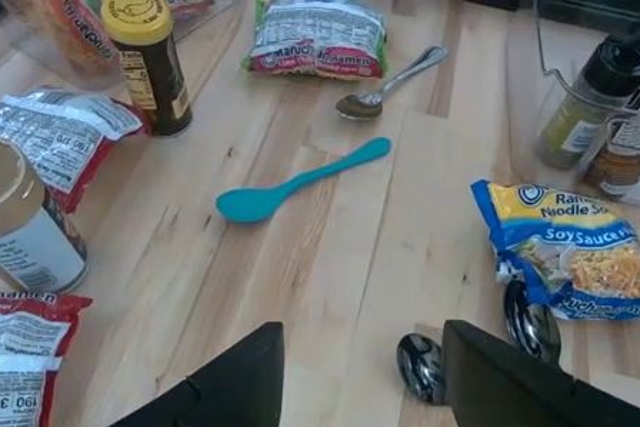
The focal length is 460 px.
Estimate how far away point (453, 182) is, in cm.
42.6
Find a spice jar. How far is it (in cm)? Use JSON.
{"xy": [146, 20], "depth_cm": 33.5}
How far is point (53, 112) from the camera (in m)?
0.354
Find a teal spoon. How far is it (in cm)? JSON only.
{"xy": [247, 204], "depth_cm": 38.4}
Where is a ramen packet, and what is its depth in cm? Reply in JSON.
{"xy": [569, 249], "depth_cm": 34.2}
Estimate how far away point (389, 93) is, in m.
0.478
